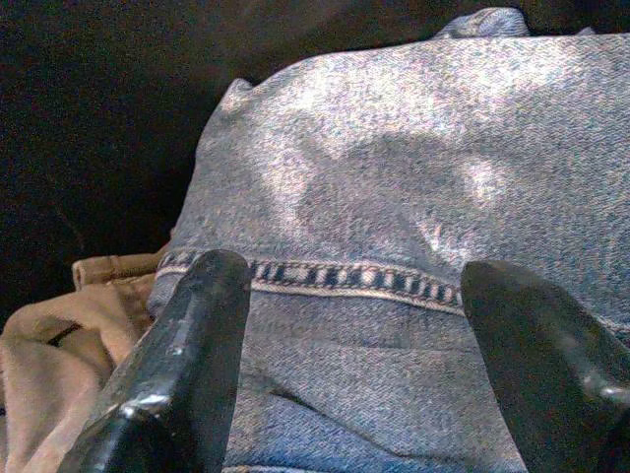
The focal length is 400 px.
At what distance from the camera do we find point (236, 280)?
0.089 m

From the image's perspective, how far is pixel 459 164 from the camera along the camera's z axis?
13.7cm

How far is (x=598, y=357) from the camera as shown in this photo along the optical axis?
0.198 ft

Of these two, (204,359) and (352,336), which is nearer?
(204,359)

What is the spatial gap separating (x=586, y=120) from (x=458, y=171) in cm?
4.4

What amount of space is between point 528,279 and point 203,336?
0.064m

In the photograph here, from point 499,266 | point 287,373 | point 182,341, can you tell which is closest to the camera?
point 182,341

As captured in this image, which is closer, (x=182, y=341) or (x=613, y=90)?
(x=182, y=341)

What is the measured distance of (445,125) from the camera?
14.2cm

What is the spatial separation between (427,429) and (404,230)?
0.195ft

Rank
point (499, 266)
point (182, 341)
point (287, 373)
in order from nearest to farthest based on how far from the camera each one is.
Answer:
point (182, 341) → point (499, 266) → point (287, 373)

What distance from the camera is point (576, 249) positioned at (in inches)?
4.76

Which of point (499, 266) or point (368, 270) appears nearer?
point (499, 266)

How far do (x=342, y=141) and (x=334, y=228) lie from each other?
1.41 inches

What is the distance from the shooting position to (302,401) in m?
0.118

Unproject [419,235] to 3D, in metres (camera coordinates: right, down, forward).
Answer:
(0.033, 0.000, 0.133)

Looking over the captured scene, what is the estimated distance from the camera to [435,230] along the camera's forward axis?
131 millimetres

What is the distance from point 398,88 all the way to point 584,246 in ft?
0.275

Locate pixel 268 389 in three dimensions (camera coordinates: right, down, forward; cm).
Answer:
(-1.5, 4.6, 12.0)

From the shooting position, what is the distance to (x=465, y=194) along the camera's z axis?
0.432 ft

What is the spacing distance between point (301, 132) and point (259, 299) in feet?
0.220

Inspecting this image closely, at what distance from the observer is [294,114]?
0.159m

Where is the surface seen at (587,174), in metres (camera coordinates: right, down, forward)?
(0.085, -0.019, 0.126)
